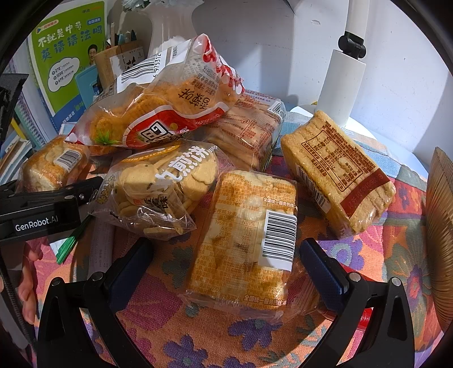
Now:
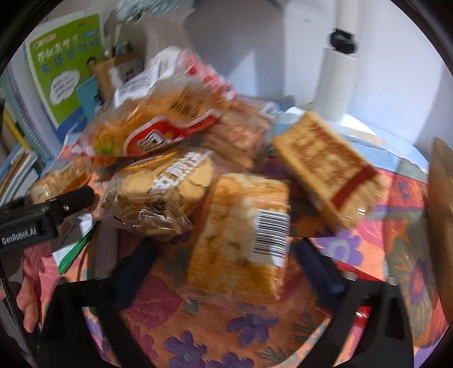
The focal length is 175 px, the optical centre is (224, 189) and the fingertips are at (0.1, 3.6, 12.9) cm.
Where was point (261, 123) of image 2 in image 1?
[268, 120]
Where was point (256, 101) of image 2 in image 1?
[263, 98]
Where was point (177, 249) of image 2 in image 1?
[176, 248]
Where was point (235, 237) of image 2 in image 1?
[242, 239]
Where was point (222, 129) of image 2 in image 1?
[228, 124]
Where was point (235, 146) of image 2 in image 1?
[241, 143]
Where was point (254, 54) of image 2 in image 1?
[261, 51]
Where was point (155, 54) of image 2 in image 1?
[160, 44]
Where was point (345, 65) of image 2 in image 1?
[353, 68]
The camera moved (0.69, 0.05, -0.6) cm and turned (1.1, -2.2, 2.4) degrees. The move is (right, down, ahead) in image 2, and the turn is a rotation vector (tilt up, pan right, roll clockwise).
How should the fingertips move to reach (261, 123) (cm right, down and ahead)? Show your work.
Match in image 1: (268, 120)
Lens distortion: small
Corrected for the turn = (268, 120) rotated by (-1.1, 2.2, -2.4) degrees = (272, 121)
Shift in x = 272 − 261 = 11 px
Pixels from centre = 272 − 224 = 48 px
Depth = (focal length × move right − pixels from centre × move ahead) / shift = (175 × 0.69 − 48 × (-0.6)) / 11 = (120.75 − (-28.8)) / 11 = 149.55 / 11 = 13.6 cm
Right of the camera ≈ 3.1 cm
Down from the camera ≈ -5.6 cm
Offset = (right, down, depth) − fingertips = (3.1, -5.6, 13.6) − (0.1, 3.6, 12.9) = (3.0, -9.2, 0.7) cm
Between the fingers? no
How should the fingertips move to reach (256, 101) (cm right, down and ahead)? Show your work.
Match in image 1: (263, 98)
Lens distortion: large, but it mostly cancels out here
Corrected for the turn = (263, 98) rotated by (-1.1, 2.2, -2.4) degrees = (266, 100)
Shift in x = 266 − 256 = 10 px
Pixels from centre = 266 − 224 = 42 px
Depth = (focal length × move right − pixels from centre × move ahead) / shift = (175 × 0.69 − 42 × (-0.6)) / 10 = (120.75 − (-25.2)) / 10 = 145.95 / 10 = 14.6 cm
Right of the camera ≈ 3.0 cm
Down from the camera ≈ -8.2 cm
Offset = (right, down, depth) − fingertips = (3.0, -8.2, 14.6) − (0.1, 3.6, 12.9) = (2.9, -11.8, 1.7) cm
Between the fingers? no
